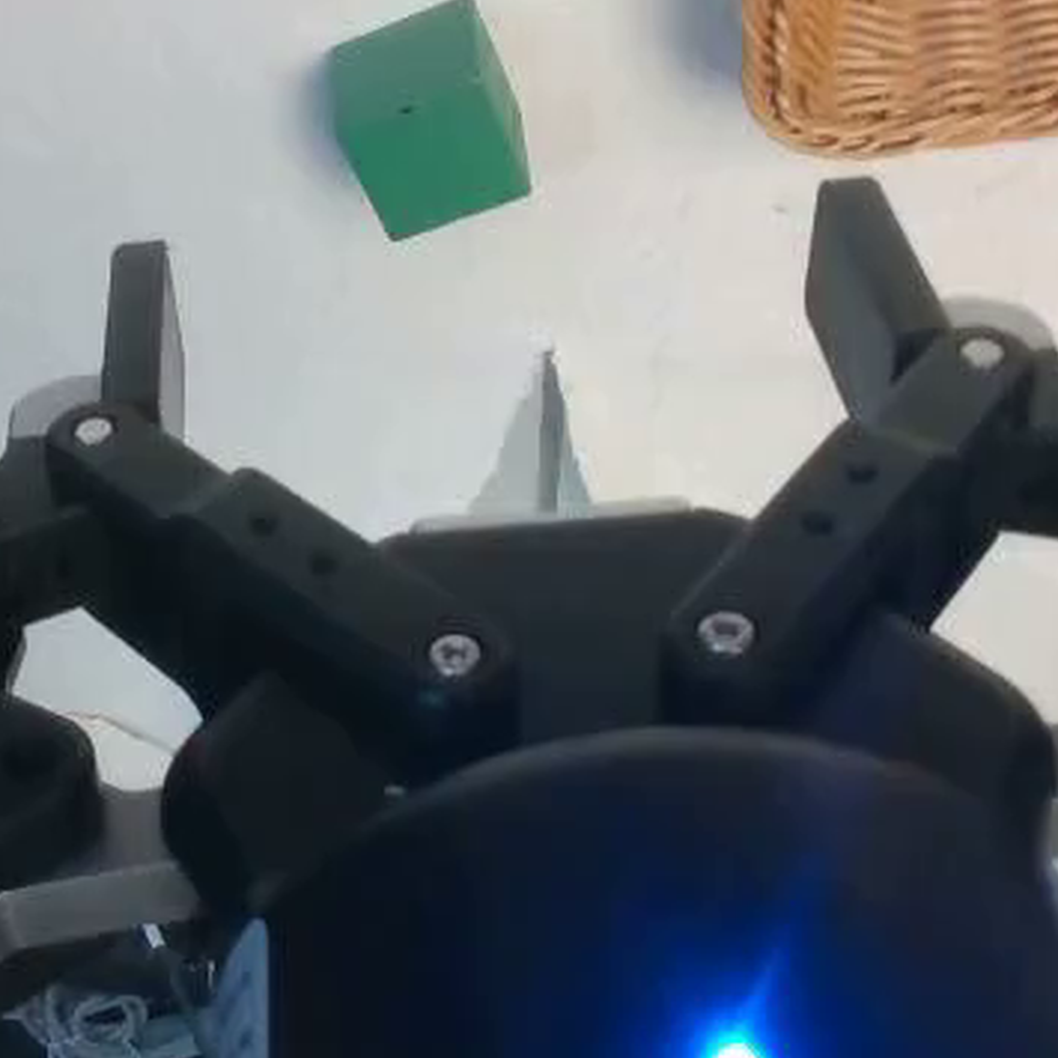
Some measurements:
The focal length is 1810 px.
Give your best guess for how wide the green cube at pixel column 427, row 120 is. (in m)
about 0.05 metres
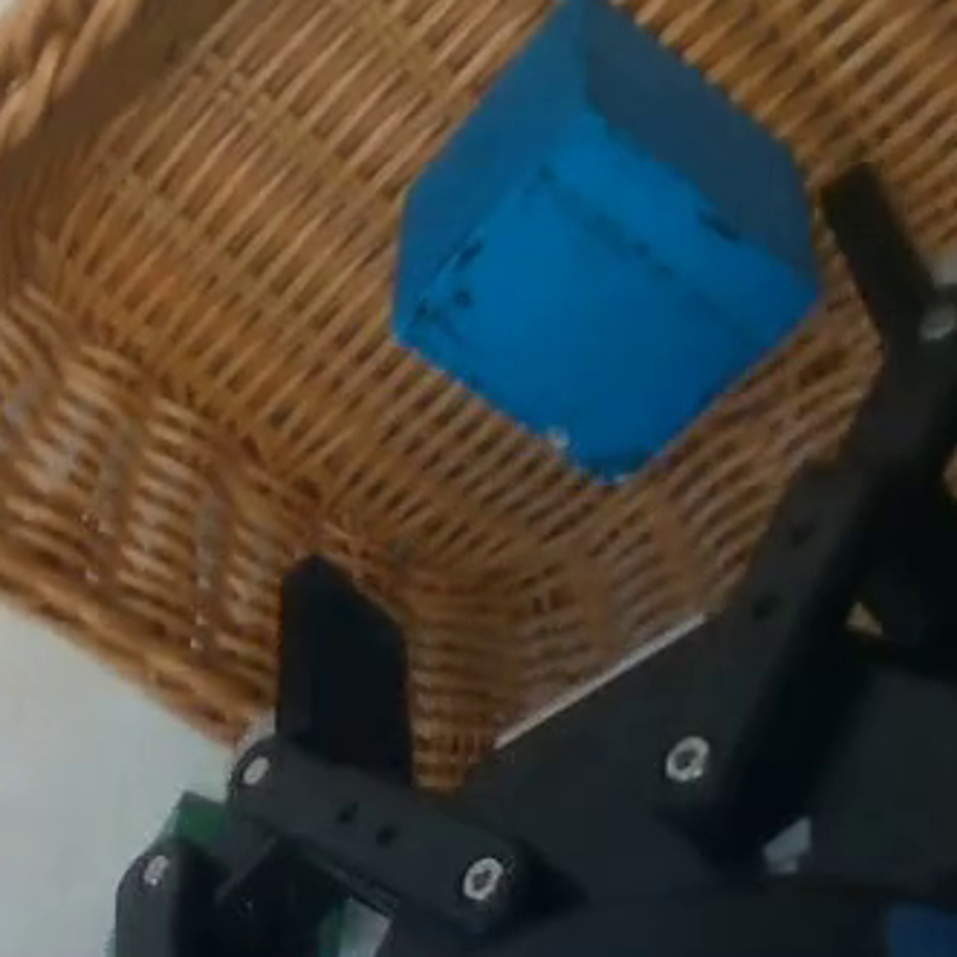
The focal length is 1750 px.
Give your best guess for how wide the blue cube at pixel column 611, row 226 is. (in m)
about 0.06 metres
